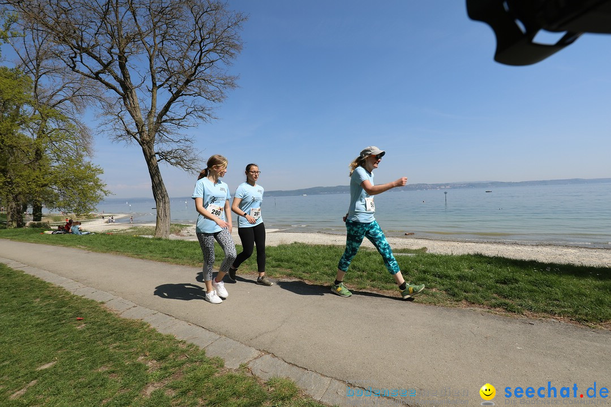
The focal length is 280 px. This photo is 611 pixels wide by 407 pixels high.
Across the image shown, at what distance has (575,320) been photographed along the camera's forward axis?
3209mm

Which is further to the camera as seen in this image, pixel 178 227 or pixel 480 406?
pixel 178 227

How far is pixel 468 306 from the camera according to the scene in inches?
150

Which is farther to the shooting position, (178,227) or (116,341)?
(178,227)

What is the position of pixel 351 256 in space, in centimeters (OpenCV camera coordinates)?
(69, 80, 425)

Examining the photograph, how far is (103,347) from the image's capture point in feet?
9.66

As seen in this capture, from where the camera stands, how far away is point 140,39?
1287cm

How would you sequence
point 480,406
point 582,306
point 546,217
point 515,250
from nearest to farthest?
point 480,406 → point 582,306 → point 515,250 → point 546,217

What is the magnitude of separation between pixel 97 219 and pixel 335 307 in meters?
62.0

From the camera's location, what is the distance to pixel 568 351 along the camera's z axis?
8.50 feet

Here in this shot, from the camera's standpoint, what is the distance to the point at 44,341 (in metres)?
3.10

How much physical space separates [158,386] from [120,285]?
3757 mm

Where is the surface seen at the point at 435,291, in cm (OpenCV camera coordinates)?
(197, 134, 429)

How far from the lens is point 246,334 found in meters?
3.19

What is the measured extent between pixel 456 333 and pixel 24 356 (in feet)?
14.5

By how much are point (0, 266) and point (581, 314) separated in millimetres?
11744

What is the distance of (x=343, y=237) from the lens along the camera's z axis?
19000mm

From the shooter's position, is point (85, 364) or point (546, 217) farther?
point (546, 217)

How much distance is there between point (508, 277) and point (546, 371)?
247 cm

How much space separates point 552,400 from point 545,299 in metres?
2.10

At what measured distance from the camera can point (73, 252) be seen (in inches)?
354

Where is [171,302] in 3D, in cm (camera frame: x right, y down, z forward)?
(-205, 151, 431)

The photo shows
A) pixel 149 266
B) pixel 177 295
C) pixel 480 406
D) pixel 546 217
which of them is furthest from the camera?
pixel 546 217
